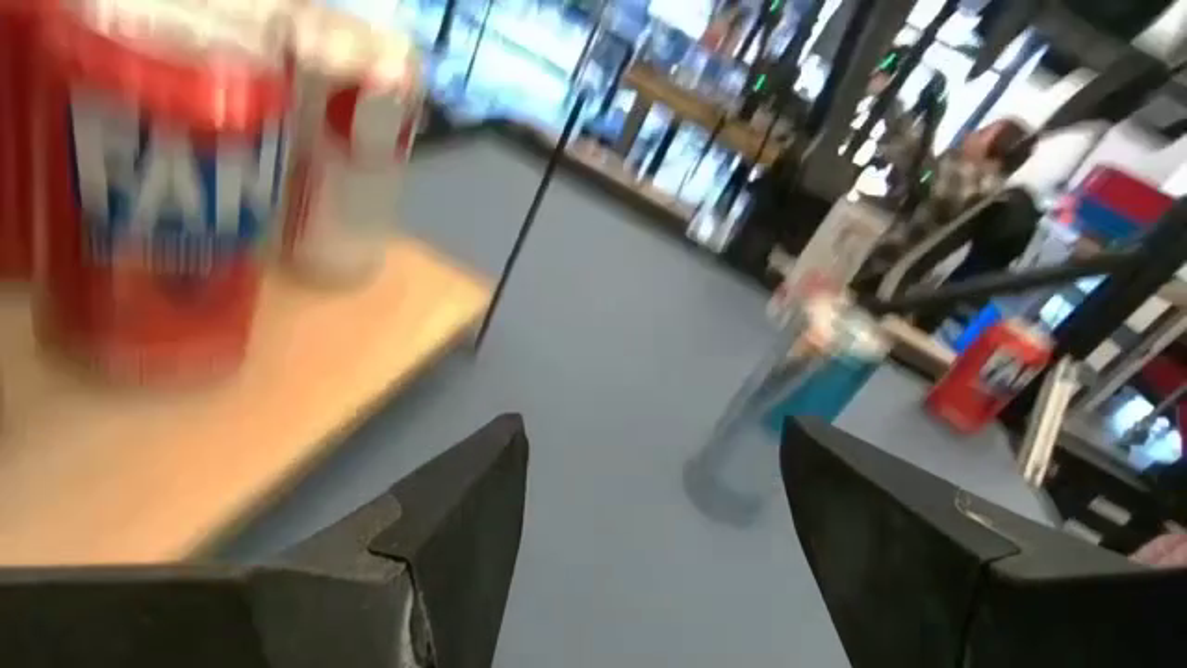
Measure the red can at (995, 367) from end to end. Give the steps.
Physical size: about 12.9 cm
Edge pixels: (946, 419), (1033, 328)
Size in the image = sqrt((1033 - 946)^2 + (419 - 328)^2) = 126 px
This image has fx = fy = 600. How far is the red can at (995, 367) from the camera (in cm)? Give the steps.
Depth = focal length * physical size / size in the image = 600 * 12.9 / 126 = 61.4 cm
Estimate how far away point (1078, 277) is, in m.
0.676
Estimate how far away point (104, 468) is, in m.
0.176
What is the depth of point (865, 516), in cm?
7.8
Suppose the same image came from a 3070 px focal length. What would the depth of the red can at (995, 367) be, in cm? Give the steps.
Depth = focal length * physical size / size in the image = 3070 * 12.9 / 126 = 314.3 cm
